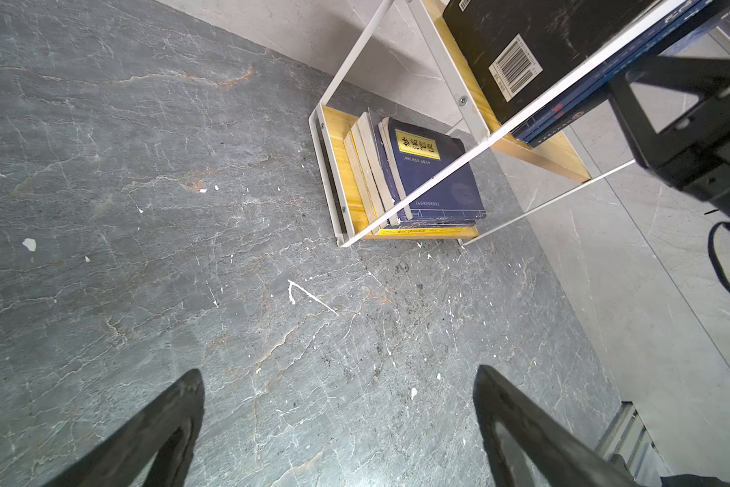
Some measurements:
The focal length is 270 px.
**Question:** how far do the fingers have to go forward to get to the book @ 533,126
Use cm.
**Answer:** 17.4 centimetres

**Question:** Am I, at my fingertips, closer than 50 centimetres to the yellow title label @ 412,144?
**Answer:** yes

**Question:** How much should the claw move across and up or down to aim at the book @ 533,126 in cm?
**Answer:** right 16.0 centimetres; up 6.1 centimetres

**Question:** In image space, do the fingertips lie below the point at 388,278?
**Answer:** yes

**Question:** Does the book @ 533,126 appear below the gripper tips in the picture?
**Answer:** no

